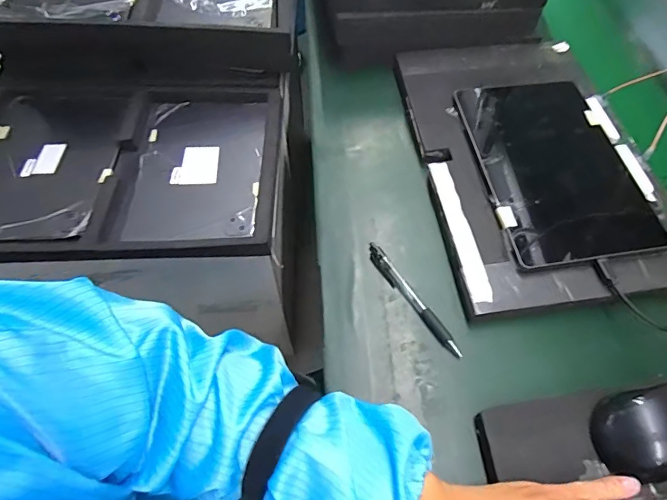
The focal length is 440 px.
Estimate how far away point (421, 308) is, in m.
0.433
